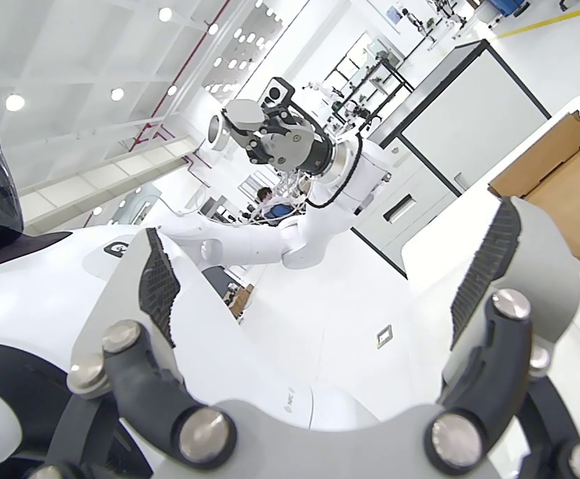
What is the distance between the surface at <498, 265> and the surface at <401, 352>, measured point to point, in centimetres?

186.1 centimetres

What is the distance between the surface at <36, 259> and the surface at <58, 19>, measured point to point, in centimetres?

447.4 centimetres

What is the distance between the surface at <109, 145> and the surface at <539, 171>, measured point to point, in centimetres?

620.7 centimetres

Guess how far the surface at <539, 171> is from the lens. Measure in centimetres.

59.1 centimetres

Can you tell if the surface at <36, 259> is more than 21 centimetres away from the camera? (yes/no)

yes

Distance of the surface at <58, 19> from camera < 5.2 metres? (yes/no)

yes

